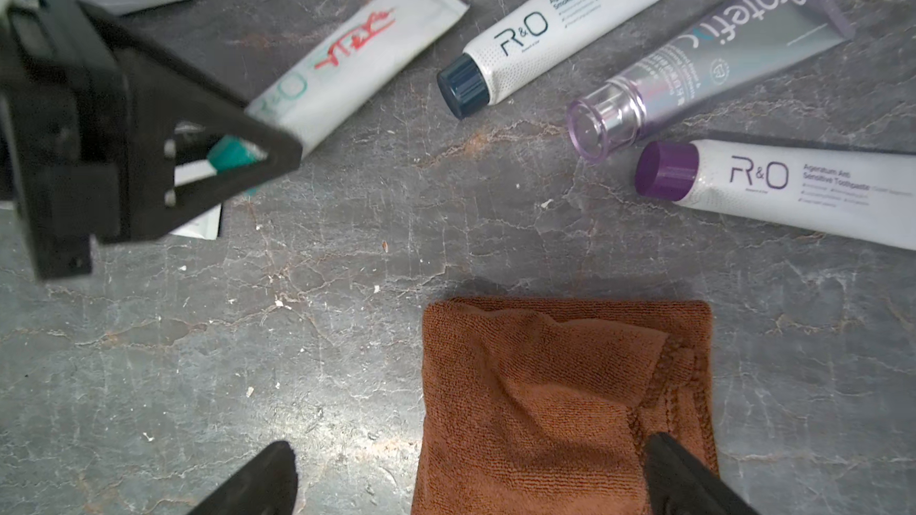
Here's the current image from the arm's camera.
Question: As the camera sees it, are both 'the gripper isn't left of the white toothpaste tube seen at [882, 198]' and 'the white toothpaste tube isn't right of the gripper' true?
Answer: no

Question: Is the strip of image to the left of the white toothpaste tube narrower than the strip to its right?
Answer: no

